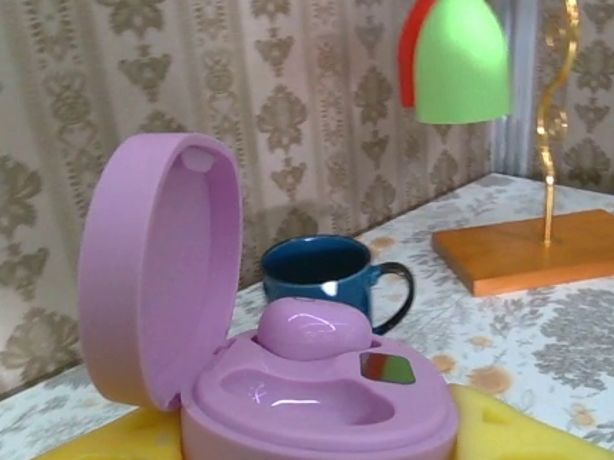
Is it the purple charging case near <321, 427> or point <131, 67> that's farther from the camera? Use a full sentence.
Of the purple charging case near <321, 427> and point <131, 67>, the camera is farther from point <131, 67>.
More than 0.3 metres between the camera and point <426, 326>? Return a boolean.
True
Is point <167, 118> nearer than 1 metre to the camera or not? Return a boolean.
True
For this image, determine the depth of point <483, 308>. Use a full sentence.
The estimated depth of point <483, 308> from the camera is 0.507 metres.
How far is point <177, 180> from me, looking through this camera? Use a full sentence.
The z-distance from the camera to point <177, 180> is 0.090 metres.
